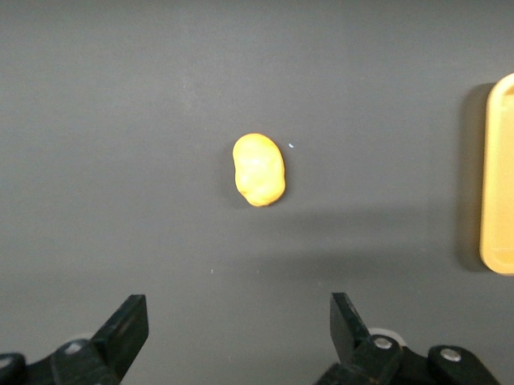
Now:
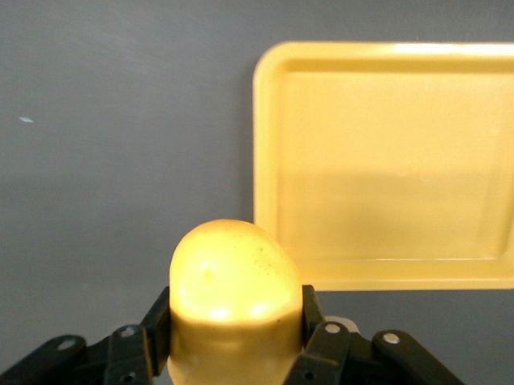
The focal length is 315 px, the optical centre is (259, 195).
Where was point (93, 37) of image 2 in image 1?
[351, 80]
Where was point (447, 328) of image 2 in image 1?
out of view
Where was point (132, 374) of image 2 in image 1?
on the gripper
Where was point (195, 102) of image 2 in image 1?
[427, 125]
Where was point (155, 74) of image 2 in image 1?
[396, 105]
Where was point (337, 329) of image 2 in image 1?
on the gripper
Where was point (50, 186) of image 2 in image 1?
[303, 199]
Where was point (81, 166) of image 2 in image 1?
[330, 181]
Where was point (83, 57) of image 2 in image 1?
[342, 95]
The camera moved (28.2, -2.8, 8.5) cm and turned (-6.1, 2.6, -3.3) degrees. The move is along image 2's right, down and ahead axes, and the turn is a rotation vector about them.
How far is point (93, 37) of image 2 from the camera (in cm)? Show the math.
Match in image 1: (351, 80)
Lens distortion: small
With the camera's turn undone = (351, 80) rotated by (6.1, -2.6, 3.3) degrees = (347, 47)
Parallax in x = 347 - 93 = 254 px
Pixels from centre = 347 - 259 = 88 px
Depth = (focal length · move right - pixels from centre · move ahead) / parallax = (315 · 28.2 - 88 · 8.5) / 254 = (8883 - 748) / 254 = 8135 / 254 = 32.0 cm
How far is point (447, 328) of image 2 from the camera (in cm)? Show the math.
Match in image 1: out of view, so can't triangulate
Depth ≈ 41.4 cm
